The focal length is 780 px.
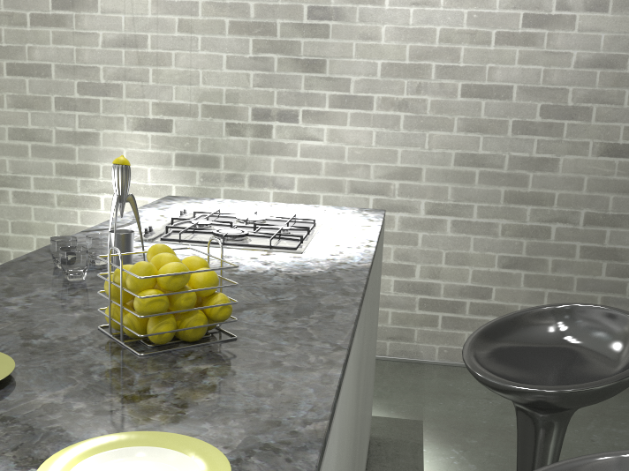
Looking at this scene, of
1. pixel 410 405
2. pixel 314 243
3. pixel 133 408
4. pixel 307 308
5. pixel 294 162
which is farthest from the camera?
pixel 294 162

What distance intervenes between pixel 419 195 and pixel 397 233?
0.23m

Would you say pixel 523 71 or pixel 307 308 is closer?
pixel 307 308

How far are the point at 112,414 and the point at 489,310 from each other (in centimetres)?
332

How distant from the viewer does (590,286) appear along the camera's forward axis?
408 centimetres

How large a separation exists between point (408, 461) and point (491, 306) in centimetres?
132

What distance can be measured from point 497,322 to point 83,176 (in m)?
2.92

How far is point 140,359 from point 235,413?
0.27 metres

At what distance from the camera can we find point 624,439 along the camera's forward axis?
3.40 meters

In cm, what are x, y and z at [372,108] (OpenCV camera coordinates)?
(30, -65, 407)

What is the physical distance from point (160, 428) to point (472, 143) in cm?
323

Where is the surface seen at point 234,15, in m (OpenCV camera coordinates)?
(-0.41, -1.13, 4.07)

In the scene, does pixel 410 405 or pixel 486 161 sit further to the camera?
pixel 486 161

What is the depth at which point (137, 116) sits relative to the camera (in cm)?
423

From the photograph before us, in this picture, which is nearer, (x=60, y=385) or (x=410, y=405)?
(x=60, y=385)

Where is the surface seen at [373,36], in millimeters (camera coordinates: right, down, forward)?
(297, -1006, 4002)

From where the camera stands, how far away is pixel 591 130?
13.0 ft

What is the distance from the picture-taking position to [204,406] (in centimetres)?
114

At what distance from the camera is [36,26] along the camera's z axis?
4.21 m

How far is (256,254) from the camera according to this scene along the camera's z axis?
7.18ft

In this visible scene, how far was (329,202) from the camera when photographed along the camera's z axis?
4.18 meters

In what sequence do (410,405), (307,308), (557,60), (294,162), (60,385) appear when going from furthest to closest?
(294,162) > (557,60) > (410,405) > (307,308) > (60,385)

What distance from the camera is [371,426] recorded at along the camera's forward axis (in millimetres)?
3416
